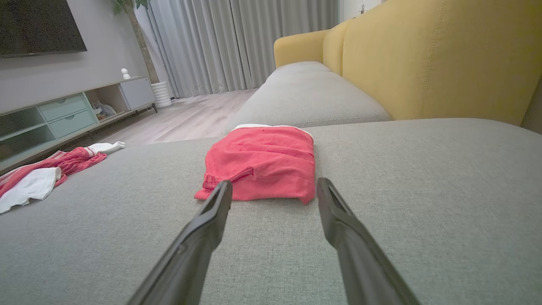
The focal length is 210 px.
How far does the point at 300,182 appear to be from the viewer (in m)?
0.24

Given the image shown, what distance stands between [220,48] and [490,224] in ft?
13.33

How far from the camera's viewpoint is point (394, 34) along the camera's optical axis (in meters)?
0.65

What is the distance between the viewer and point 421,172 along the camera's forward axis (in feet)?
0.87

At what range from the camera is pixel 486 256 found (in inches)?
6.57

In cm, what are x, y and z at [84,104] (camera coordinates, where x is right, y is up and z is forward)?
(-181.6, 63.5, 196.6)

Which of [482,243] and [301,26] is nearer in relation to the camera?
[482,243]

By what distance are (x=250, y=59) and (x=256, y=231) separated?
151.79 inches

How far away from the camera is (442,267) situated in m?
0.17

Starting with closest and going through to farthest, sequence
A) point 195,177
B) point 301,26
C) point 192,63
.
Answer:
point 195,177 < point 301,26 < point 192,63

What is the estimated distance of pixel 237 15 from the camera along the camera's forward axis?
3.24m

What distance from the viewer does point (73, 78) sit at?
218.4cm

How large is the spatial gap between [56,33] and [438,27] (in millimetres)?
3091

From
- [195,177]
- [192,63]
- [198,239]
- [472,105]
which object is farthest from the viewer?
[192,63]

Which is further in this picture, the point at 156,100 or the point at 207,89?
the point at 207,89

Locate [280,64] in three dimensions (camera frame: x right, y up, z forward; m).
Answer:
(0.122, 1.393, 2.757)

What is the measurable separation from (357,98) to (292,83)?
465 mm

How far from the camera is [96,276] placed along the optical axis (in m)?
0.21

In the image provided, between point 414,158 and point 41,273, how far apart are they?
1.632ft

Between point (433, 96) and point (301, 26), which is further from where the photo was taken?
point (301, 26)

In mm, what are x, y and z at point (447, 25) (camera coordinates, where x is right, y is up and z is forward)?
(405, 333, 457)

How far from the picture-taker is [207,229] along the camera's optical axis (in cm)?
7.8

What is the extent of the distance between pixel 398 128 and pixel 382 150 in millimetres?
111
